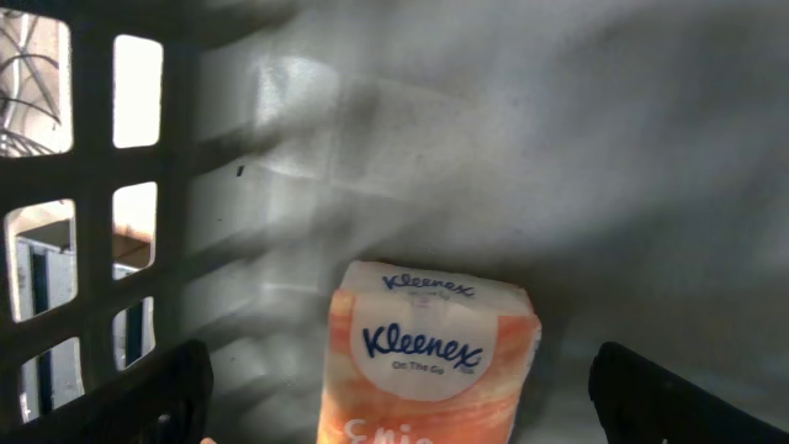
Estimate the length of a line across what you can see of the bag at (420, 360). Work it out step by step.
True size: about 5.2 cm
Edges: (328, 351), (528, 371)
Apparent size = sqrt((528 - 328)^2 + (371 - 351)^2) = 201 px
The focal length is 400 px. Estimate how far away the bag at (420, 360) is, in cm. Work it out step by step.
Distance from the camera = focal length * true size / apparent size = 400 * 5.2 / 201 = 10.3 cm
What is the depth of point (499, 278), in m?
0.119
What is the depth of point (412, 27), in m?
0.105
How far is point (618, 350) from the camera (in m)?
0.085
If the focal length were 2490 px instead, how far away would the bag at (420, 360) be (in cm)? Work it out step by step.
Distance from the camera = focal length * true size / apparent size = 2490 * 5.2 / 201 = 64.4 cm
